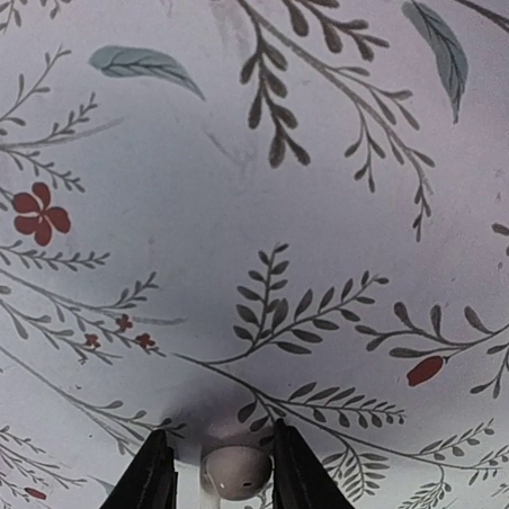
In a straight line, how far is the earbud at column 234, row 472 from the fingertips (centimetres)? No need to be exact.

1 centimetre

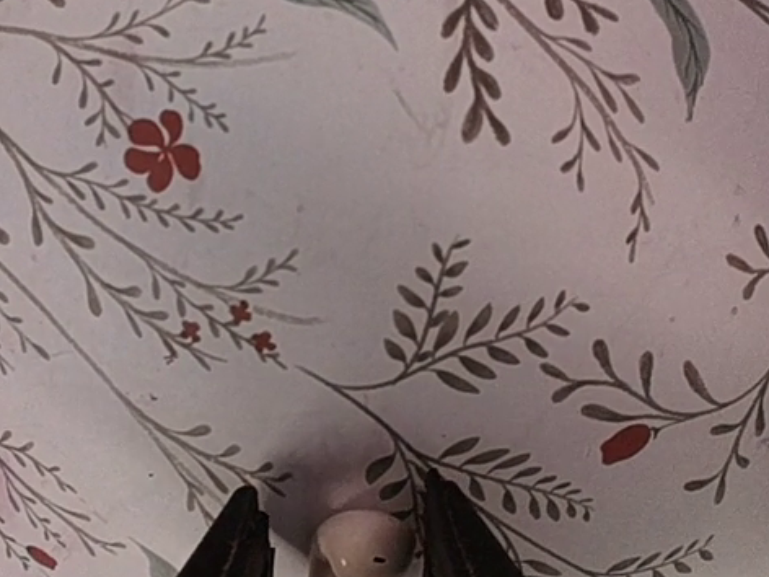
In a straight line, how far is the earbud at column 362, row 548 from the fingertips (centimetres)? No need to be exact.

1 centimetre

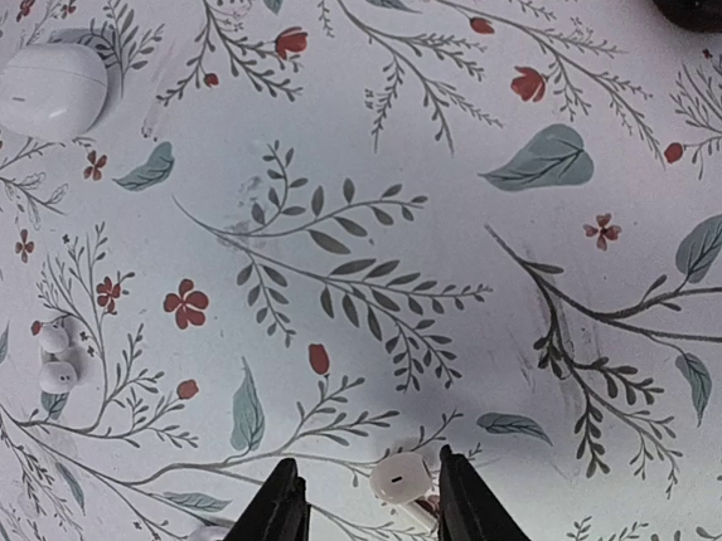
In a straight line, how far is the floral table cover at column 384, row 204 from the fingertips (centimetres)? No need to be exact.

7 centimetres

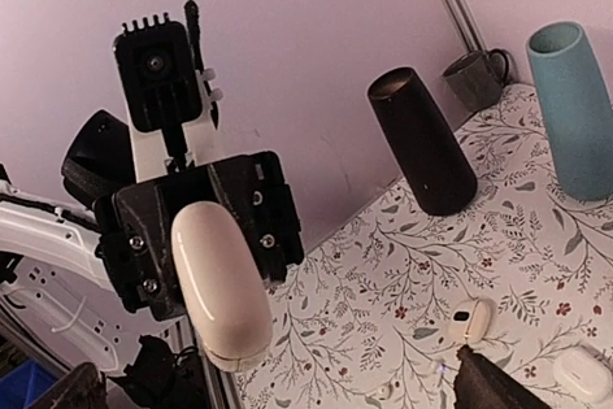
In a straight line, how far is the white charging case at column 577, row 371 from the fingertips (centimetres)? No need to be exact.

38 centimetres

